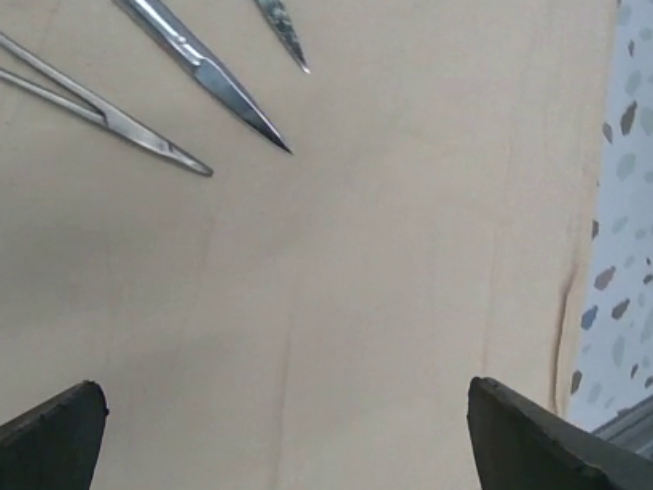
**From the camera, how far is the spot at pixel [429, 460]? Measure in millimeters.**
323

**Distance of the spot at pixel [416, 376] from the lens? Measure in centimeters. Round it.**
31

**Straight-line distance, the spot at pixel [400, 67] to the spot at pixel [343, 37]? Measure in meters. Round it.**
0.03

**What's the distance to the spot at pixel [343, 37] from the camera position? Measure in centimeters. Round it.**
26

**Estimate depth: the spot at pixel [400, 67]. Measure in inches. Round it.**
11

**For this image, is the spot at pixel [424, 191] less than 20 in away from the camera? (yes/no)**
Yes

